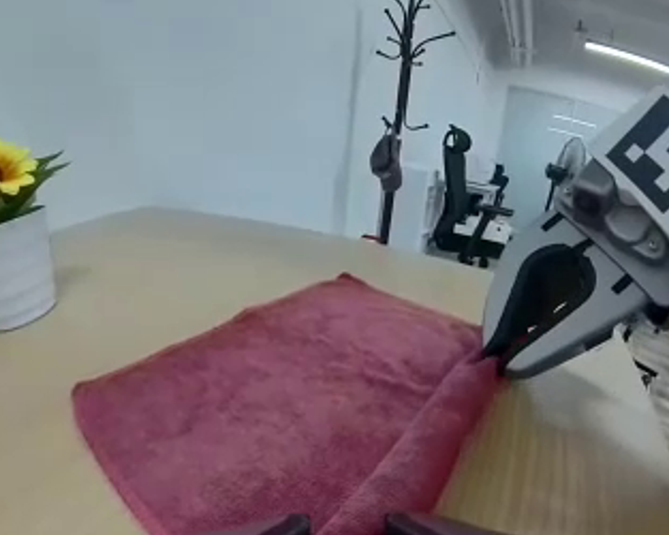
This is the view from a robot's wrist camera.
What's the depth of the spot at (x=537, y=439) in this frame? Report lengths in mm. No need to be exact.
roughly 149 mm
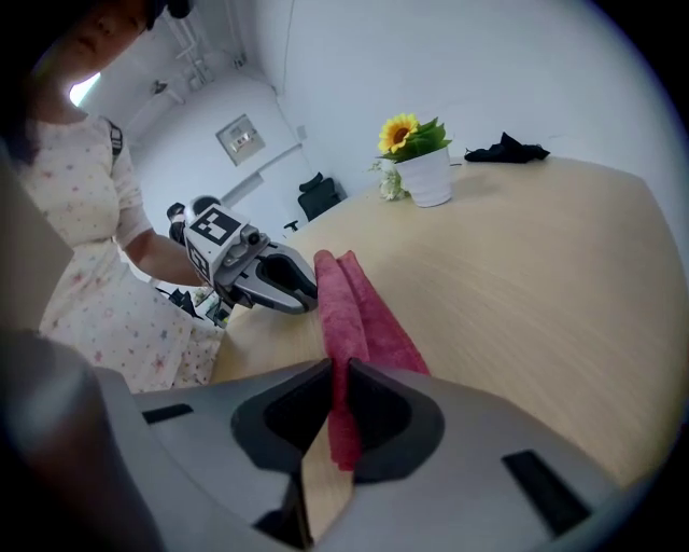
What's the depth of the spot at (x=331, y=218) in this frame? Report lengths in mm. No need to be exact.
roughly 583 mm
